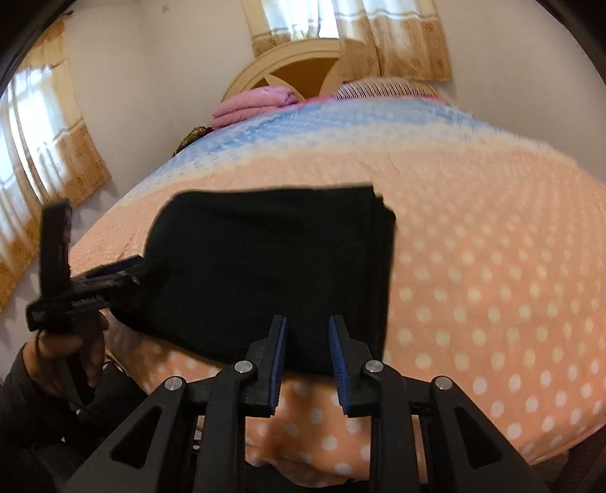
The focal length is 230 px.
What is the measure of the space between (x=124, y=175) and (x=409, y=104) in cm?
209.4

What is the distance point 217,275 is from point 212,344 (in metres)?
0.053

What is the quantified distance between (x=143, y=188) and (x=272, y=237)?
866 mm

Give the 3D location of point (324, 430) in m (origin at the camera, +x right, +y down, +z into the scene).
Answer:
(0.011, 0.096, 0.107)

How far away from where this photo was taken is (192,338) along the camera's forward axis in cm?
15.5

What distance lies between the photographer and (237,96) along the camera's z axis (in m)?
1.305

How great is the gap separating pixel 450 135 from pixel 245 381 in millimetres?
574

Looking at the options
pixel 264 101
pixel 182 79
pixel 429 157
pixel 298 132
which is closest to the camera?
pixel 429 157

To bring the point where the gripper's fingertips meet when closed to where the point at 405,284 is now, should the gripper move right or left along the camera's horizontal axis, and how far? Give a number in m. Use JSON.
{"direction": "right", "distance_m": 0.068}

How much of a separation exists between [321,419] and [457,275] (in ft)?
0.420

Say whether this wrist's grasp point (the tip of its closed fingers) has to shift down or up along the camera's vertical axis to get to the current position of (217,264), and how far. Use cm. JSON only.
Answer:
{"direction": "up", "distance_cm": 3.4}

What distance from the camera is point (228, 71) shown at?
1.446 m

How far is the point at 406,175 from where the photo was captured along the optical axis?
0.258 metres

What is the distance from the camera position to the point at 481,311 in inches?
4.46

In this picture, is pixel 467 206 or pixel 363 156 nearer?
pixel 467 206

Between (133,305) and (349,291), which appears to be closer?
(349,291)

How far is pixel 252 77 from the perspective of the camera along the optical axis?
1.452 meters

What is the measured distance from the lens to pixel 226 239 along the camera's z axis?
0.606ft

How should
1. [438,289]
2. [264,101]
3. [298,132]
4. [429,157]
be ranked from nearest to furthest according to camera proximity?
[438,289] < [429,157] < [298,132] < [264,101]

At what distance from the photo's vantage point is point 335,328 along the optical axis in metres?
0.105

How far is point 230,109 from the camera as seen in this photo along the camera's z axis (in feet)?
4.329

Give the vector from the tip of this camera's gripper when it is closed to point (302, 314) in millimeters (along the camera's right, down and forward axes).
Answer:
(-3, -4, 10)

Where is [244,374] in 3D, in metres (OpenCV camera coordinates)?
(-0.021, 0.039, 0.071)

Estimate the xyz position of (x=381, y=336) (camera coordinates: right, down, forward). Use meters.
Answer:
(0.046, 0.045, 0.129)

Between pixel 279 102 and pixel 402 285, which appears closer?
pixel 402 285

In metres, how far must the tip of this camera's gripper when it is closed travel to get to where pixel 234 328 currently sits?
0.053

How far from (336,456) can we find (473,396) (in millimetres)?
82
